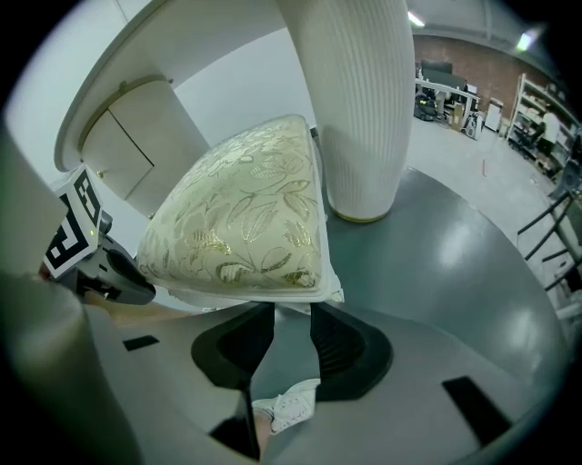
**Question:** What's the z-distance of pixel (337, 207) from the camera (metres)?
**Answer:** 0.530

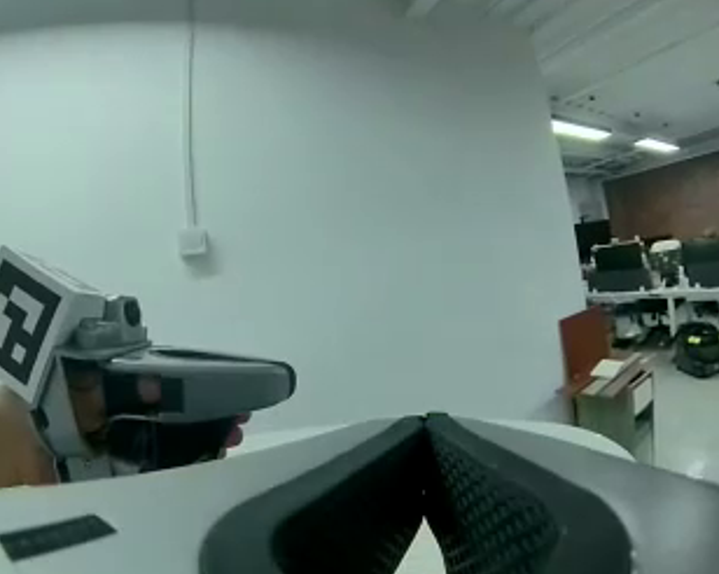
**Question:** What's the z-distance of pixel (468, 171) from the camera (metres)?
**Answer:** 1.581

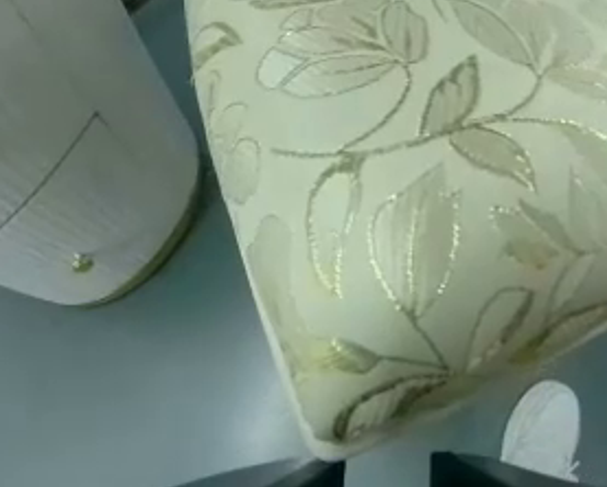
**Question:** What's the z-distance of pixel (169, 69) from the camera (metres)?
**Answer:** 0.711

